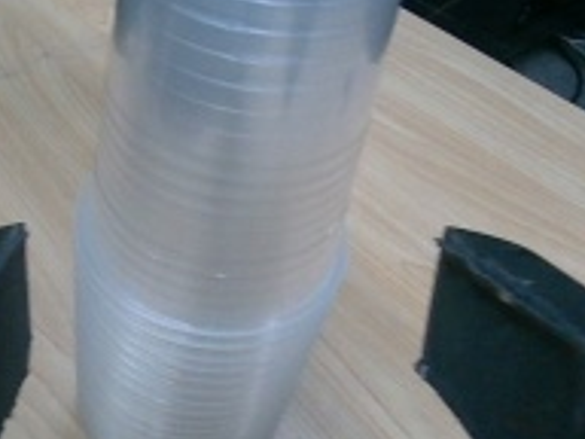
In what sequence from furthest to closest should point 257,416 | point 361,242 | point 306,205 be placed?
point 361,242 > point 257,416 > point 306,205

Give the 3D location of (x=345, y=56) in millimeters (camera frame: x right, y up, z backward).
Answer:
(9, 28, -119)

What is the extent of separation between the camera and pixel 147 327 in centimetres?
14.9

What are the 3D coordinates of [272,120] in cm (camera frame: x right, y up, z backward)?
(-0.4, 1.8, -12.1)

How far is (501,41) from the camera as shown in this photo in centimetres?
153.3

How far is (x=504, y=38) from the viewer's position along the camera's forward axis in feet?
5.173

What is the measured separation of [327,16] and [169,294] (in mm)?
67

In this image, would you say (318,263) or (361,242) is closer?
(318,263)

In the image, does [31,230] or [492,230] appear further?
[492,230]

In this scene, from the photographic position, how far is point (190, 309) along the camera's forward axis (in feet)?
0.476

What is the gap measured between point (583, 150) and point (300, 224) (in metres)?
0.311

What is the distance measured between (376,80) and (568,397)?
0.237 ft

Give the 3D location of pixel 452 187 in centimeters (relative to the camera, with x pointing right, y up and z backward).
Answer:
(7.8, 1.6, -35.7)

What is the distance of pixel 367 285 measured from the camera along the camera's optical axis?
0.295 meters

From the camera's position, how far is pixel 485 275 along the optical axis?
0.092 meters

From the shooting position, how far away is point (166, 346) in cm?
15.1

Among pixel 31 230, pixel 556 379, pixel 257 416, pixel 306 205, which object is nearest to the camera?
pixel 556 379

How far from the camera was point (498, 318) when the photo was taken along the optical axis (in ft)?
0.292

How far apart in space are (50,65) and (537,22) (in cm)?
163.4

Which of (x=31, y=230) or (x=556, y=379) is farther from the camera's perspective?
(x=31, y=230)

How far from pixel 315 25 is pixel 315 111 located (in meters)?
0.016

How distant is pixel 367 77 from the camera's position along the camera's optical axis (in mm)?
128

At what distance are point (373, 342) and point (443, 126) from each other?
0.167 meters
